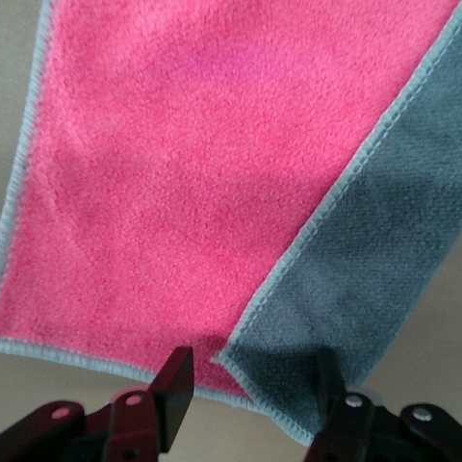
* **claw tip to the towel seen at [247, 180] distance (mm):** 82
